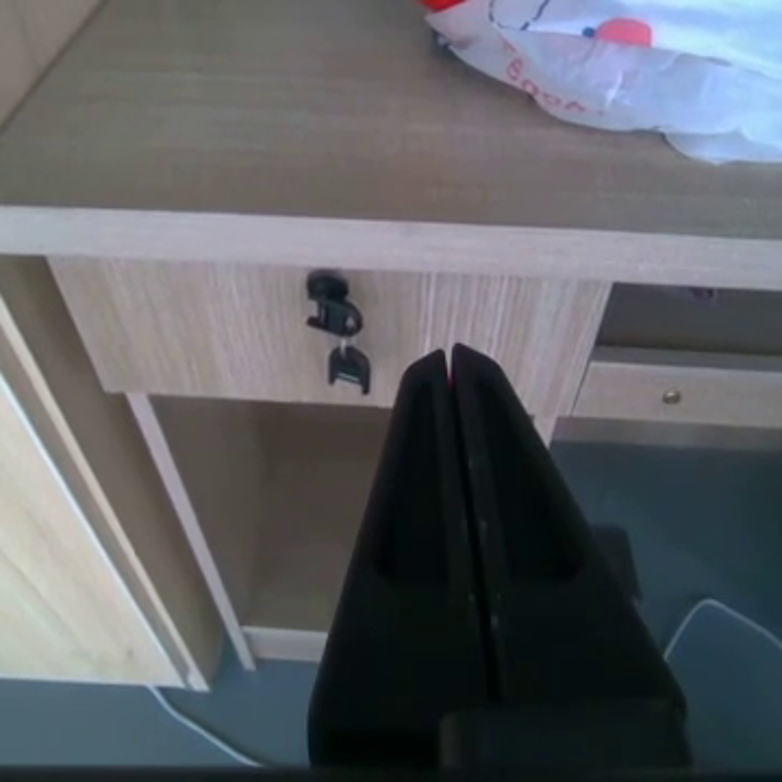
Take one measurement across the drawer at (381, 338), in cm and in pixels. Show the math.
True size ≈ 29.0 cm
Opposite edges: (76, 324), (590, 348)
Apparent size = sqrt((590 - 76)^2 + (348 - 324)^2) = 515 px
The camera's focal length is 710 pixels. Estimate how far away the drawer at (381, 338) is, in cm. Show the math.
Depth = focal length * true size / apparent size = 710 * 29.0 / 515 = 40.0 cm
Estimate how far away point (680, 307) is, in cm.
42.7
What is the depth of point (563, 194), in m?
0.341
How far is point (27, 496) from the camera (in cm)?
49.9
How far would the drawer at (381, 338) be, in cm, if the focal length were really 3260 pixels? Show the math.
Depth = focal length * true size / apparent size = 3260 * 29.0 / 515 = 183.6 cm
